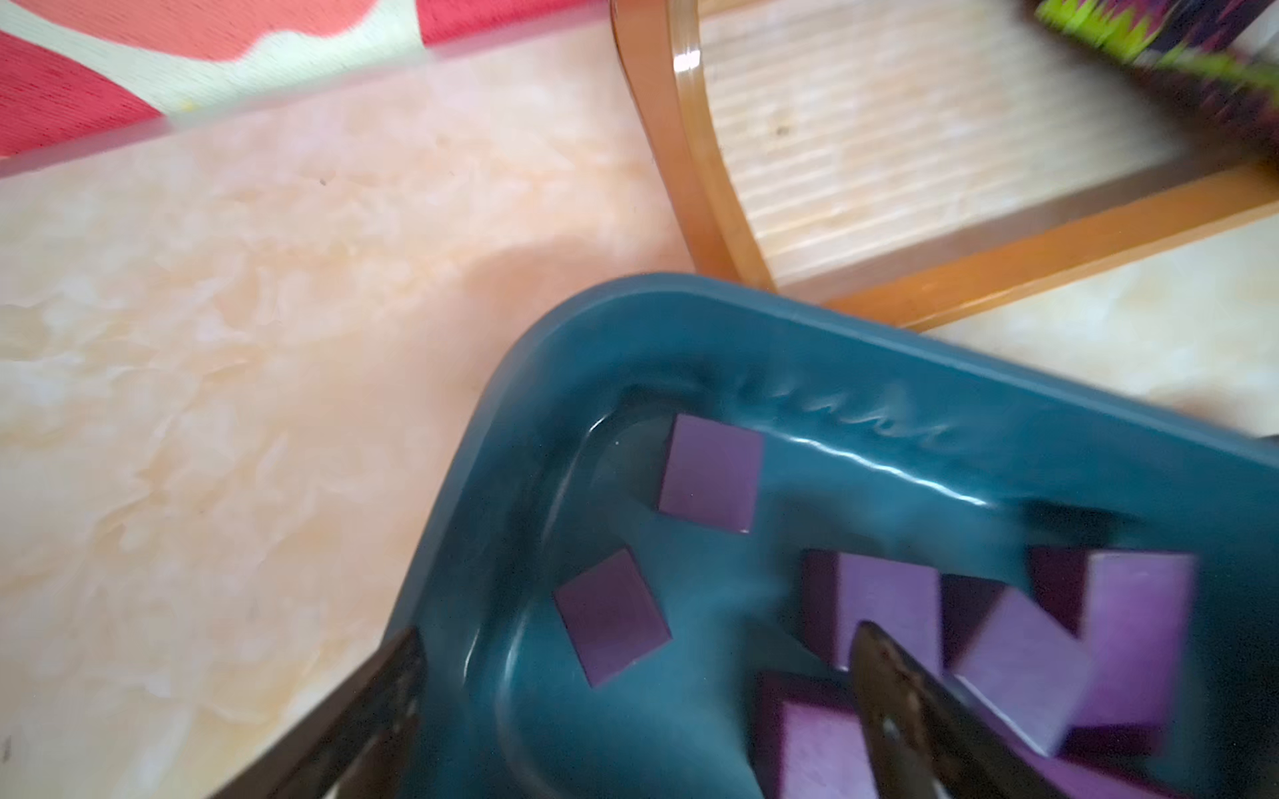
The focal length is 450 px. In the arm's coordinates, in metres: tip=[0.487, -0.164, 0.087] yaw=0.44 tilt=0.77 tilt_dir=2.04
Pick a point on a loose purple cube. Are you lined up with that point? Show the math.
Loose purple cube: pixel (613, 614)
Going straight down, the gripper lands at: (637, 608)
Offset right in the picture ≈ -0.008 m
Offset up in the picture ≈ -0.002 m
Picture right, in the arm's axes = (cos(yaw), sin(yaw)) = (cos(0.44), sin(0.44)) = (0.905, 0.426)
Picture up, in the arm's axes = (-sin(yaw), cos(yaw)) = (-0.426, 0.905)
Move = offset right * picture right + offset up * picture up = -0.008 * (0.905, 0.426) + (-0.002) * (-0.426, 0.905) = (-0.006, -0.005) m
Goal = tip + move = (0.487, -0.164) + (-0.006, -0.005) = (0.481, -0.169) m
Length of the move = sqrt((-0.006)^2 + (-0.005)^2) = 0.008 m
Lined up (within 0.02 m)? 0.008 < 0.02, so yes
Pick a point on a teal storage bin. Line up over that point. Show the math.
Teal storage bin: pixel (527, 430)
Going straight down, the gripper lands at: (637, 608)
Offset right in the picture ≈ -0.033 m
Offset up in the picture ≈ 0.049 m
Picture right, in the arm's axes = (cos(yaw), sin(yaw)) = (cos(0.44), sin(0.44)) = (0.905, 0.426)
Picture up, in the arm's axes = (-sin(yaw), cos(yaw)) = (-0.426, 0.905)
Move = offset right * picture right + offset up * picture up = -0.033 * (0.905, 0.426) + 0.049 * (-0.426, 0.905) = (-0.051, 0.030) m
Goal = tip + move = (0.487, -0.164) + (-0.051, 0.030) = (0.436, -0.134) m
Length of the move = sqrt((-0.051)^2 + 0.030^2) = 0.059 m
Lined up to begin with (within 0.02 m)? 0.059 >= 0.02, so no
